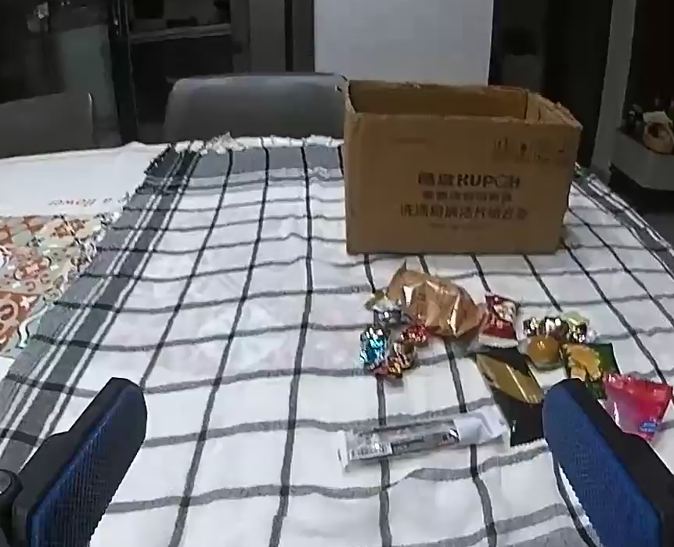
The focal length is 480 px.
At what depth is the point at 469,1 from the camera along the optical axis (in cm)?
136.1

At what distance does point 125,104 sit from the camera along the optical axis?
164.6 centimetres

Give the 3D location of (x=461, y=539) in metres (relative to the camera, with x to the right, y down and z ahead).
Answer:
(0.070, 0.153, 0.239)

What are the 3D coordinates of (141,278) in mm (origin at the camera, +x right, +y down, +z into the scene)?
(-200, 7, 465)

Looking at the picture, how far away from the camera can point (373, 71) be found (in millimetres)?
1502

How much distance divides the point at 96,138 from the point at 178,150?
22.2 centimetres

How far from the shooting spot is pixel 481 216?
0.47 metres

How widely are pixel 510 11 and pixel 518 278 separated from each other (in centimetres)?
355.7

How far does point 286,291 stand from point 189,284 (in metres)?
0.10

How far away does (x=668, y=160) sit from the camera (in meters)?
1.99

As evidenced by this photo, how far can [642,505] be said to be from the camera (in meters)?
0.06

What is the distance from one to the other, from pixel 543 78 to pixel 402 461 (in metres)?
3.84

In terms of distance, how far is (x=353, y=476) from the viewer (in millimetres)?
281

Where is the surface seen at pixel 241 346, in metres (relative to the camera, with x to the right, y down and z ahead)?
(-0.078, 0.060, 0.384)

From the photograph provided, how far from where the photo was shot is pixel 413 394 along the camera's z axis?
1.114ft

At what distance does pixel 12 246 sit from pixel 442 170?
54.0 centimetres

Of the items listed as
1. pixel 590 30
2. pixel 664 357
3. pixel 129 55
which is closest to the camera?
pixel 664 357

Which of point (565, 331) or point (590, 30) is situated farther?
point (590, 30)

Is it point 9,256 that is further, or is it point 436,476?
point 9,256

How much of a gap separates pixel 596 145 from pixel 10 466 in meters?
3.18

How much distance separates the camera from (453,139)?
42.7 cm

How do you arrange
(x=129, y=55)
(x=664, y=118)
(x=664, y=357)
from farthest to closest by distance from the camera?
(x=664, y=118) > (x=129, y=55) > (x=664, y=357)

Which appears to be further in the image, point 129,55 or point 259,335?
point 129,55
